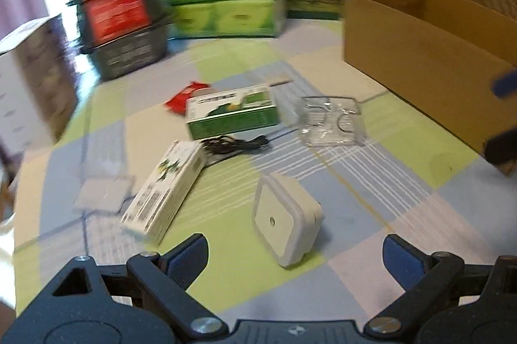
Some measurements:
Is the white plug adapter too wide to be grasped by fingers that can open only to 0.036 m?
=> yes
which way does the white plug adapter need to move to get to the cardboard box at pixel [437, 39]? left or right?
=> right
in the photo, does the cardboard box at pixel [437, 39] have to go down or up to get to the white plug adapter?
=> down
